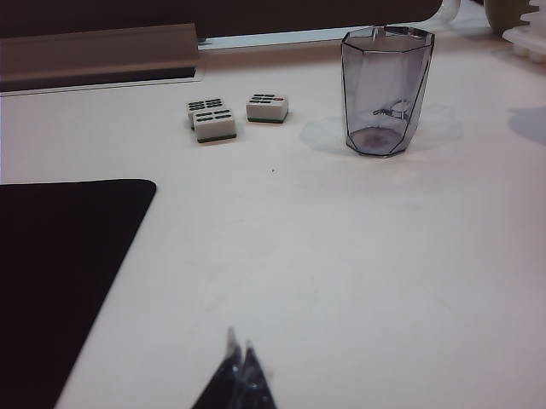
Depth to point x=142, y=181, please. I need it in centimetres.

about 36.4 cm

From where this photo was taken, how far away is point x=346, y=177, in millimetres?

about 355 mm

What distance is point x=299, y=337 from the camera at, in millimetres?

about 227 mm

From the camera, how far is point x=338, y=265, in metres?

about 0.271 m

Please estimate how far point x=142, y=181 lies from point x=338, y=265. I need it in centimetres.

about 20.3 cm

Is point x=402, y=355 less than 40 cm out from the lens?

yes

